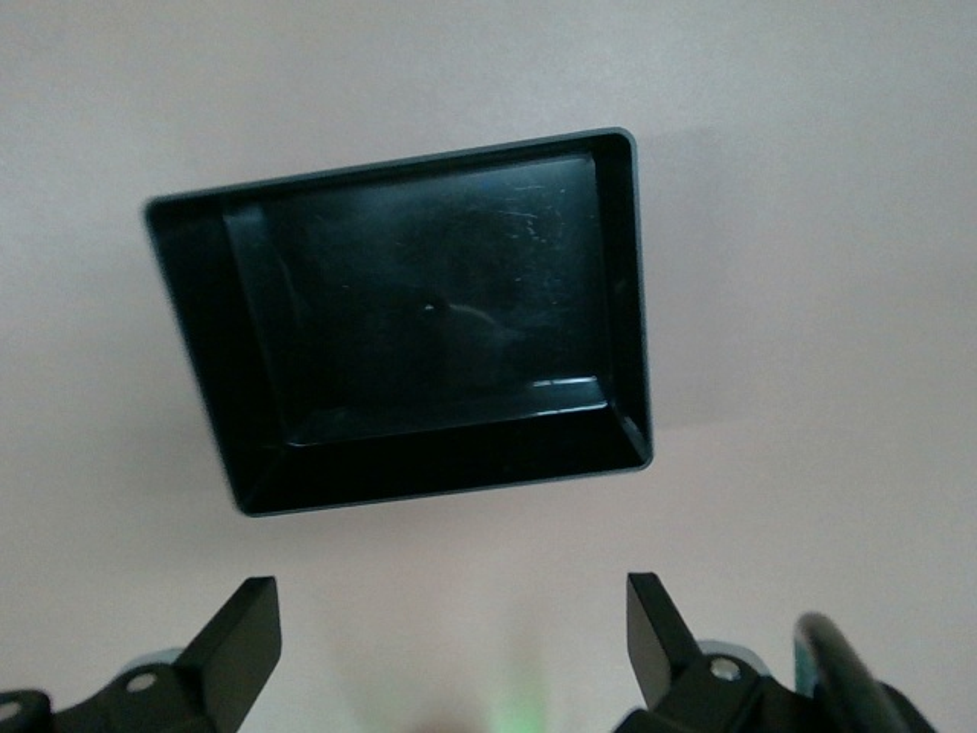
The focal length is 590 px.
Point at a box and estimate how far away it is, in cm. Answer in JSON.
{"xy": [632, 306], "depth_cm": 42.5}
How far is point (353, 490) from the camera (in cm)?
45.8
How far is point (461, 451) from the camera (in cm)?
48.4
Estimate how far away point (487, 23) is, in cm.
42.6
